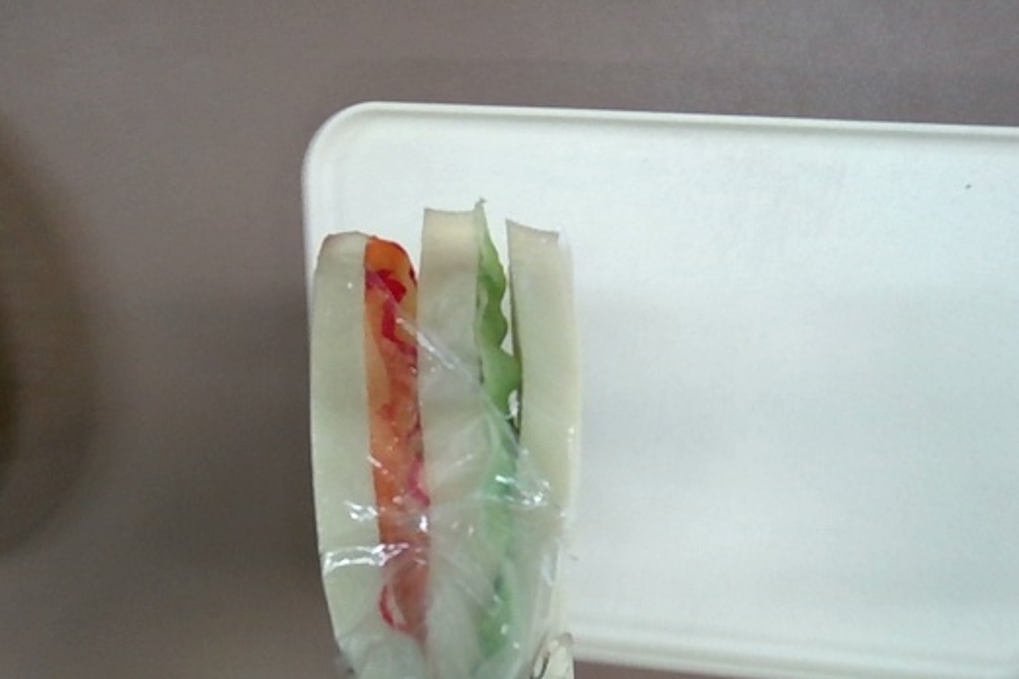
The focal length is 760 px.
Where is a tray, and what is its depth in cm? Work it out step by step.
Position in the image: (832, 393)
Edges: (709, 675), (731, 117)
Span in pixels = sqrt((731 - 709)**2 + (675 - 117)**2) = 558 px
Real span ~ 27.3 cm
Distance from the camera = focal length * real span / span in pixels = 760 * 27.3 / 558 = 37.2 cm
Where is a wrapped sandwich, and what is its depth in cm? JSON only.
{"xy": [442, 510], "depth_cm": 12.8}
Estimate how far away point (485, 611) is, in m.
0.13
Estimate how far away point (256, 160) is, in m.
0.35
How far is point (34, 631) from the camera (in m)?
0.45
